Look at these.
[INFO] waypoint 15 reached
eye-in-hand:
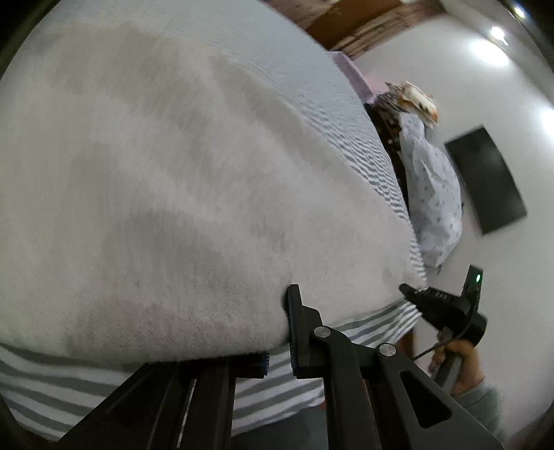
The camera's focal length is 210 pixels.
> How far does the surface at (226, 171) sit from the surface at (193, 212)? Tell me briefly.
Just about 1.7 inches.
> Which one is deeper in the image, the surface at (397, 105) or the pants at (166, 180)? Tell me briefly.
The surface at (397, 105), it's more distant.
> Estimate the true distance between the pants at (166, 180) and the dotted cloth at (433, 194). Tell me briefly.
It comes to 64.5 inches.
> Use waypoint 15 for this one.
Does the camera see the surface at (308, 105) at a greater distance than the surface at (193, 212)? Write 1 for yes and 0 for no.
1
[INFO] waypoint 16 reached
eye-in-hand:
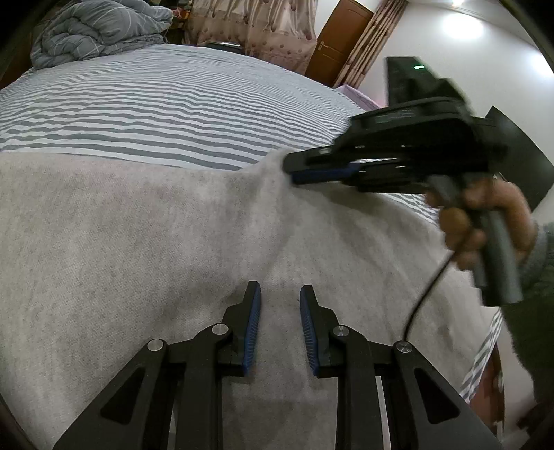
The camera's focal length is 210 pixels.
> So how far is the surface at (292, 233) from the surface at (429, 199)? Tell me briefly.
I'd say 4.4 inches.
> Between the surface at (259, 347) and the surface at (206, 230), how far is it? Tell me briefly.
Somewhere around 2.7 inches.
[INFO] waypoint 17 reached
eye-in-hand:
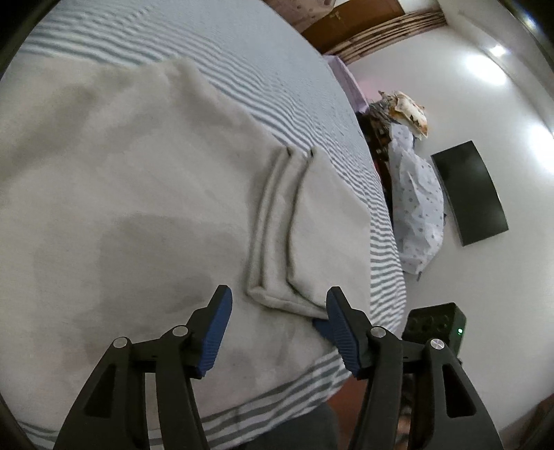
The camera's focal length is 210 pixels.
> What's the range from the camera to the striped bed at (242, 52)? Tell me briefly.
It's roughly 10.0 inches from the lens.
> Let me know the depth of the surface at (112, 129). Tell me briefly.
Maybe 3.8 inches.
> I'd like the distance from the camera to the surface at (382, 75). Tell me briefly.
Roughly 85.9 inches.
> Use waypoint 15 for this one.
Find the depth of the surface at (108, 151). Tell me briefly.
Somewhere near 3.3 inches.
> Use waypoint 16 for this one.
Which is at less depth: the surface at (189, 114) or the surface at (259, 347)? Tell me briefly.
Closer: the surface at (259, 347)
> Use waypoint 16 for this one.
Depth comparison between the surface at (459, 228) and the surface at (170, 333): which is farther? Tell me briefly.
My answer is the surface at (459, 228).
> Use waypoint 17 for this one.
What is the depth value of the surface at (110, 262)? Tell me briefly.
I'd say 3.5 inches.
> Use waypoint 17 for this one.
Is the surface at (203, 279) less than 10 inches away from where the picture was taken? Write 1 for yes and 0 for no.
1
